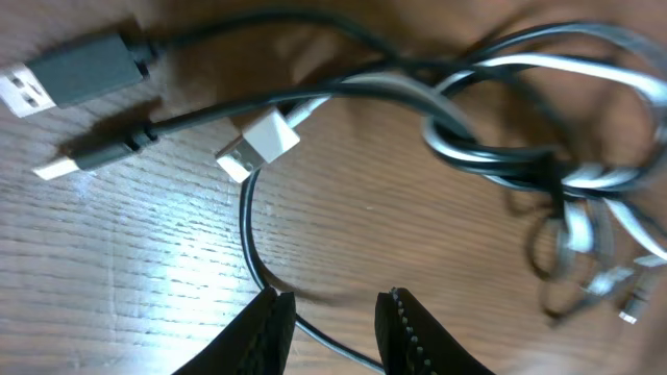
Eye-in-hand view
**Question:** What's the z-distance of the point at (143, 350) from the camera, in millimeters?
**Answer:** 152

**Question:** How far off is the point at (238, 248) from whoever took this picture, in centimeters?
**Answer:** 14.6

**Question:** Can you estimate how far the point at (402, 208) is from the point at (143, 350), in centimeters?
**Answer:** 13.6

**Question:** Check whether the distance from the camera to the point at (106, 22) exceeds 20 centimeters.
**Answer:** nope

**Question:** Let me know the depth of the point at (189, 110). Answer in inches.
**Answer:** 4.6

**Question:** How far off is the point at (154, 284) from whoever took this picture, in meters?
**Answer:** 0.140

